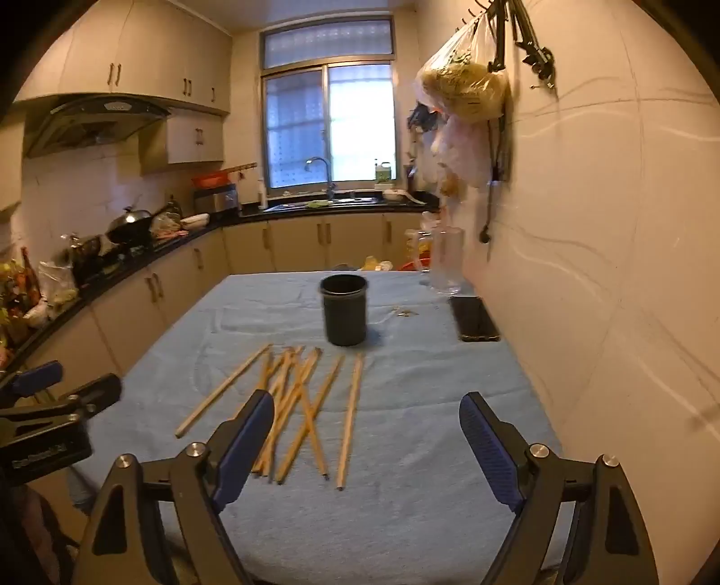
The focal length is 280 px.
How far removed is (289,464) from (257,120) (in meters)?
2.372

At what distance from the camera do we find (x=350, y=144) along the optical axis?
1904 mm

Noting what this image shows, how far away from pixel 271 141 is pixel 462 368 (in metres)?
2.353

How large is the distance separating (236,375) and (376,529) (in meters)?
0.296

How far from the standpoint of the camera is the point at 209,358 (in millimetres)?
424

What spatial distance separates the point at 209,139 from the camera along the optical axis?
1.481 metres

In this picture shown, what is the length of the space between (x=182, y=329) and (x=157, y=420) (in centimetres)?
26.6

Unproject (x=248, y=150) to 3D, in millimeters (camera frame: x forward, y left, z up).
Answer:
(1806, 941, 1355)

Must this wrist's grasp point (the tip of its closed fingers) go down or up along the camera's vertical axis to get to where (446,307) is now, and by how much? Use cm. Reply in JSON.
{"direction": "up", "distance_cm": 5.7}

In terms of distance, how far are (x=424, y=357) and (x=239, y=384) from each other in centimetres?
27.1

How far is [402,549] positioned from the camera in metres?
0.172

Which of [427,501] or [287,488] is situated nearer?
[427,501]

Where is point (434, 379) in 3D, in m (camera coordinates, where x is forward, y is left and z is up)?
(0.348, -0.092, -0.080)

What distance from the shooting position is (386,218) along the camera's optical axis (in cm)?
156.8

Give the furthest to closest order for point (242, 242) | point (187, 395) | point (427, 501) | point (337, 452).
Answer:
point (242, 242), point (187, 395), point (337, 452), point (427, 501)

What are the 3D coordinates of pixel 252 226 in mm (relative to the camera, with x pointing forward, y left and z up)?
(1624, 729, 597)

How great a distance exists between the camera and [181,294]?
46.03 inches

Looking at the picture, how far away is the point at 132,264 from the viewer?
2.930 feet

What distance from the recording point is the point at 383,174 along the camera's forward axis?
193.5 cm

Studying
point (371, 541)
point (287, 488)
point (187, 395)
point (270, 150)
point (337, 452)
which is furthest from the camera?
point (270, 150)

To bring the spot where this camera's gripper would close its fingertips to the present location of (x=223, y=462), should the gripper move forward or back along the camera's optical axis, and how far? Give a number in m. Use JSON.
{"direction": "back", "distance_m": 0.062}

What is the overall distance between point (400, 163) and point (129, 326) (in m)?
2.039

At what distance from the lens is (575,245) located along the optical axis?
26.8cm

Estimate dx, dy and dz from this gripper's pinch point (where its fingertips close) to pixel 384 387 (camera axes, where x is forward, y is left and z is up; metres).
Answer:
(0.217, -0.024, -0.052)

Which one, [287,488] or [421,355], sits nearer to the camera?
[287,488]

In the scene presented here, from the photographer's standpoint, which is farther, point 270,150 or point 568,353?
point 270,150

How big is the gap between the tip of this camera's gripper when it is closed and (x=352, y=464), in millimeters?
169
